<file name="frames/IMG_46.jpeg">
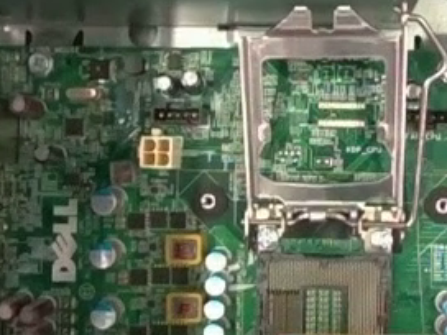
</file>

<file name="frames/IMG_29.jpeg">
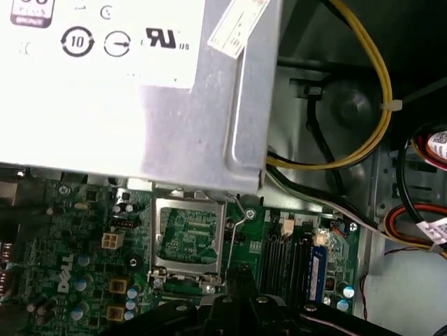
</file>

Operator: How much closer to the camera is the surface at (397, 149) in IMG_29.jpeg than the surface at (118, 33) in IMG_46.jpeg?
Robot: 3.1 centimetres
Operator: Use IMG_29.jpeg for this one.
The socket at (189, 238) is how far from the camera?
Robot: 19.5 centimetres
